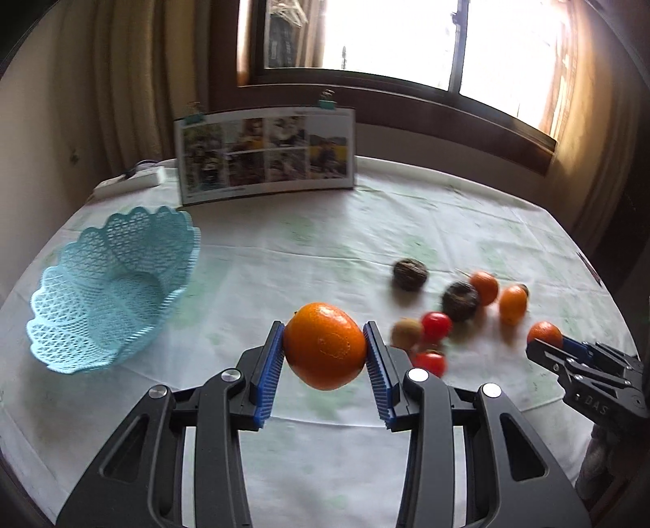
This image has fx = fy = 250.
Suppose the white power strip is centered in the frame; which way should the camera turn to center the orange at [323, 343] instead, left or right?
right
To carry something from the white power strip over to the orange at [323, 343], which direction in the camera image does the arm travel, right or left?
right
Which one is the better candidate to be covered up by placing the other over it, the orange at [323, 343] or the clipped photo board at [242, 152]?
the orange
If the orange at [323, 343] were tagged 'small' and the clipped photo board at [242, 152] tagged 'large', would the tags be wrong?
no
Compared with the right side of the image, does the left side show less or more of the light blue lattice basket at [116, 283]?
more
